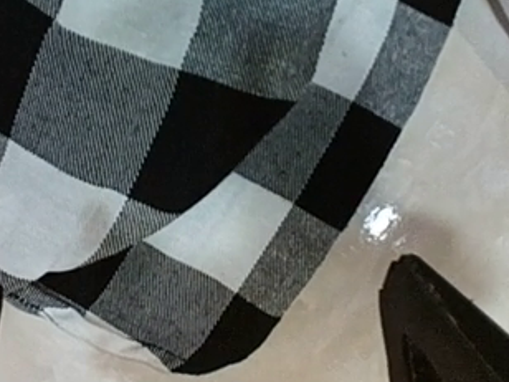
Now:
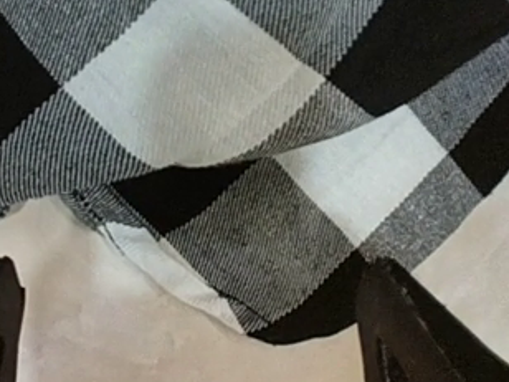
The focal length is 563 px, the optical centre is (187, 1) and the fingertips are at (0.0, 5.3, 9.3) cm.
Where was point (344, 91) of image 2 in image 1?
[145, 202]
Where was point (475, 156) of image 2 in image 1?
[321, 199]
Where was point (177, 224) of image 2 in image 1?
[93, 299]
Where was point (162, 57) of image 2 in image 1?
[13, 206]
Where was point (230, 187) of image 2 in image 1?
[120, 268]
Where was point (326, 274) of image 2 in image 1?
[217, 316]
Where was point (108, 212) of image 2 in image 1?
[40, 302]
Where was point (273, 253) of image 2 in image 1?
[169, 309]
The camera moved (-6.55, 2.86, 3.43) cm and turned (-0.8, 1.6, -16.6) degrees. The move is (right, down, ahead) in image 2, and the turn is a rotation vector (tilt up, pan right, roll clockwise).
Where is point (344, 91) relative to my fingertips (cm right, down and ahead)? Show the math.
Same point in image 1: (145, 202)
Lens distortion: small
Without the rotation = (145, 202) rotated by (0.8, -1.6, 16.6) degrees = (75, 171)
Shift in x = 75 - 344 = -269 px
Pixels from centre = 75 - 187 = -112 px
Depth = (focal length × move right - pixels from centre × move ahead) / shift = (563 × (-6.55) - (-112) × 3.43) / (-269) = (-3687.65 - (-384.16)) / (-269) = -3303.49 / (-269) = 12.3 cm
Right of the camera ≈ 3.6 cm
Down from the camera ≈ 2.0 cm
Offset = (right, down, depth) - fingertips = (3.6, 2.0, 12.3) - (0.0, 5.3, 9.3) = (3.6, -3.3, 3.0) cm
If I closed now, would that point be between the fingertips? no
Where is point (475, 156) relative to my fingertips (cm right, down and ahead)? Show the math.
Same point in image 1: (321, 199)
Lens distortion: too large to triangulate
Estimated depth ≈ 14.8 cm
Right of the camera ≈ 8.5 cm
Down from the camera ≈ 4.6 cm
Offset = (right, down, depth) - fingertips = (8.5, 4.6, 14.8) - (0.0, 5.3, 9.3) = (8.5, -0.7, 5.5) cm
If I closed now, would that point be between the fingertips? no
